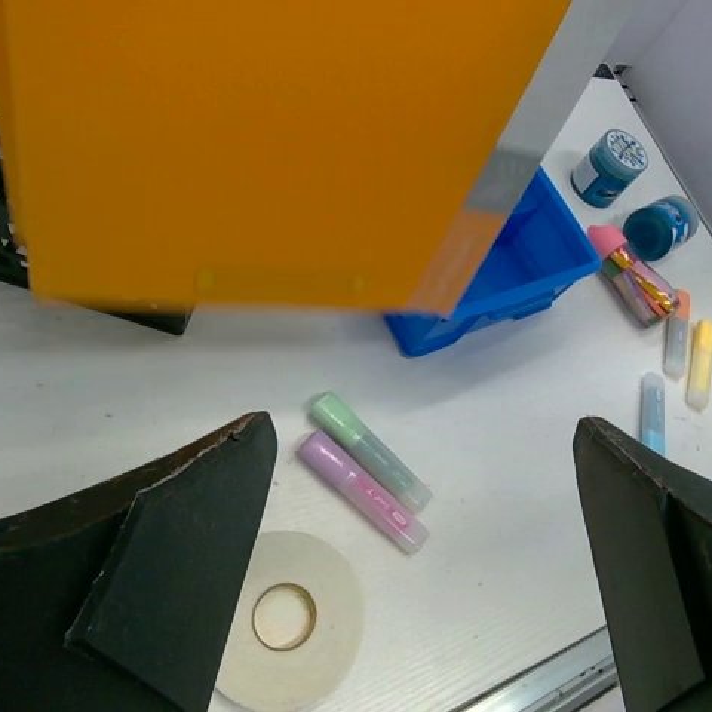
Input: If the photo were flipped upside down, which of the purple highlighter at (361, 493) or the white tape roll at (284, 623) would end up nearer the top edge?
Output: The white tape roll.
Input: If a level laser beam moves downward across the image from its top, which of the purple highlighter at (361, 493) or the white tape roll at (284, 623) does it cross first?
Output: The purple highlighter.
